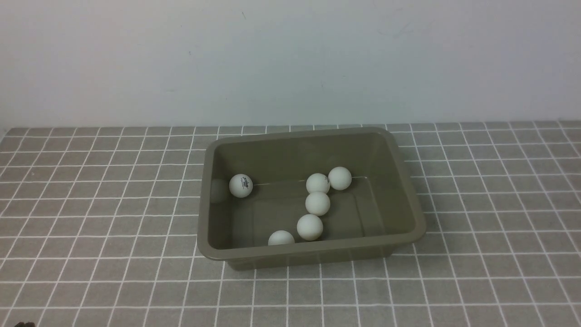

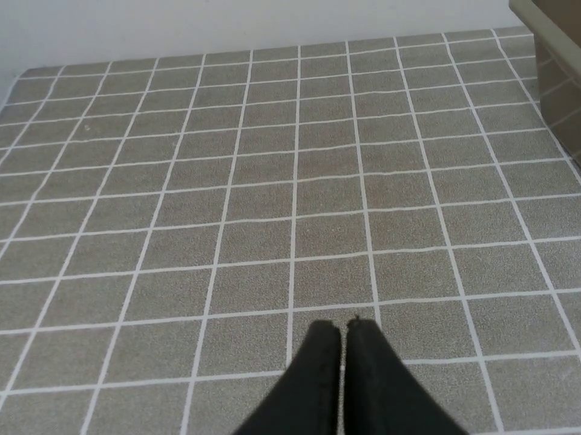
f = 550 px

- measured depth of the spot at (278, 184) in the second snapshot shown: 394 mm
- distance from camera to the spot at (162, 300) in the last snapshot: 322 mm
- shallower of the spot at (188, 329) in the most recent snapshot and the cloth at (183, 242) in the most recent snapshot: the spot at (188, 329) in the most recent snapshot
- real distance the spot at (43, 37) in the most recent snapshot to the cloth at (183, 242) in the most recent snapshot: 335 mm
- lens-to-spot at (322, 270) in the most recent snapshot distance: 325 mm
